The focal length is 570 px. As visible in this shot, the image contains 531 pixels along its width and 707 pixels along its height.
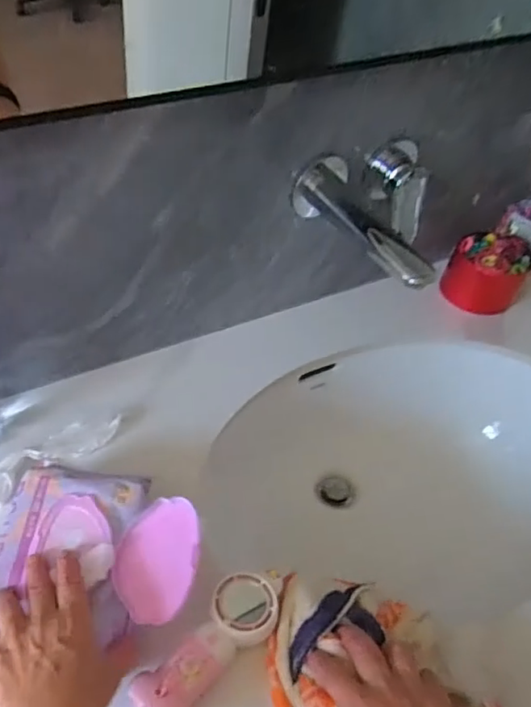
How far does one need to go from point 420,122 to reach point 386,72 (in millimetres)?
96

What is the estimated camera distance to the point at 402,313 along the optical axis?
33.51 inches

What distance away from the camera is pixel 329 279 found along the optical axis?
0.782 meters

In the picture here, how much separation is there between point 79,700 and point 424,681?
10.10 inches

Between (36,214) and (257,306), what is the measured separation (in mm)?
319

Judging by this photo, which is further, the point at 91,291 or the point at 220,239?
the point at 220,239

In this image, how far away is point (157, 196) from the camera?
57.7 centimetres

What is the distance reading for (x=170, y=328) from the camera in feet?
2.322

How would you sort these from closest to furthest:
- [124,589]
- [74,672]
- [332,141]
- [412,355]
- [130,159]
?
[74,672]
[124,589]
[130,159]
[332,141]
[412,355]

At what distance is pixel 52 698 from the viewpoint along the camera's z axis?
31.2 centimetres

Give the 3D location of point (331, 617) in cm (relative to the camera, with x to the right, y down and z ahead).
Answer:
(5.5, 22.5, 46.3)

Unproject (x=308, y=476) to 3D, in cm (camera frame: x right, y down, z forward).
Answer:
(5.7, 17.5, 79.2)

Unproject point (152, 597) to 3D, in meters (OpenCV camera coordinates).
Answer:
(-0.088, 0.190, 0.409)

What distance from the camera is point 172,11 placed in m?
2.110

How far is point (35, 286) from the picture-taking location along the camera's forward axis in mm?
562

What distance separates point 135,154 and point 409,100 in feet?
1.025

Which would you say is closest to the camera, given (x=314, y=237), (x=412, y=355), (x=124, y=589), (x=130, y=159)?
(x=124, y=589)

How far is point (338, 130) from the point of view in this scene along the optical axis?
651 mm

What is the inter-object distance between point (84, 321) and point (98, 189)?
0.476ft

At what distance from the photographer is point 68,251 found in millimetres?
560

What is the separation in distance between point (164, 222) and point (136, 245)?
0.118 ft

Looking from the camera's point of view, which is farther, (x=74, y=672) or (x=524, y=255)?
(x=524, y=255)

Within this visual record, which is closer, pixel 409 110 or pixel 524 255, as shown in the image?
pixel 409 110
